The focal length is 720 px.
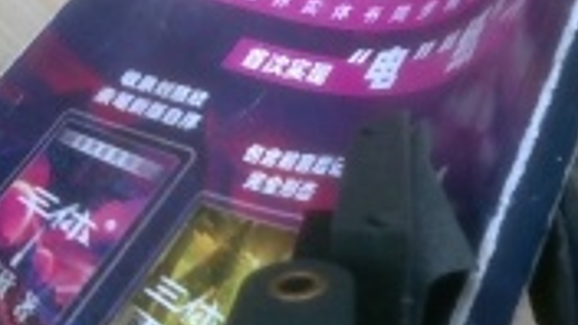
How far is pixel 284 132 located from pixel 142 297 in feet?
0.163

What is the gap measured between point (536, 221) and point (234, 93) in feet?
0.392

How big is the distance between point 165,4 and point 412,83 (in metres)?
0.077

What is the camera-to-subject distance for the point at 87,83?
20.1 centimetres

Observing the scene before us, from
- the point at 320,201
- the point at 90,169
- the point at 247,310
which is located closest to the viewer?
the point at 247,310

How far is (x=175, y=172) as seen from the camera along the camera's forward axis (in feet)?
0.597

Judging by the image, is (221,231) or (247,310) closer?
(247,310)

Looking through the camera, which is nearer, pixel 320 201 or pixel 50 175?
pixel 320 201

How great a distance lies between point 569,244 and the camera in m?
0.078

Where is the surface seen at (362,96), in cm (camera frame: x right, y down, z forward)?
(1.9, -1.6, 17.6)

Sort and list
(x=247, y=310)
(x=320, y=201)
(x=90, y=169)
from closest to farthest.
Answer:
(x=247, y=310) → (x=320, y=201) → (x=90, y=169)

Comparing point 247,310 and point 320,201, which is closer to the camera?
point 247,310

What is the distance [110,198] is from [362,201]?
0.116 m

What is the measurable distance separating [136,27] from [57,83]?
0.026 meters

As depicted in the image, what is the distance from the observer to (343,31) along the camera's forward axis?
0.186 metres

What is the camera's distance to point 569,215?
0.263 ft

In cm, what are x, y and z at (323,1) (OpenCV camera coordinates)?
(1.0, -4.3, 19.1)

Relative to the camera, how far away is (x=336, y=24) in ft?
0.614

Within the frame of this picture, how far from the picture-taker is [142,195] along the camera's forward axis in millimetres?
182

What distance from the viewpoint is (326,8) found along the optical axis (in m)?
0.190

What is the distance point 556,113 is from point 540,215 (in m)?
0.012

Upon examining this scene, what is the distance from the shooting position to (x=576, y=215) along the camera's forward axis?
7.8 cm

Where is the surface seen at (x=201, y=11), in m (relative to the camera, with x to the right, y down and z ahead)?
(-0.023, -0.042, 0.201)
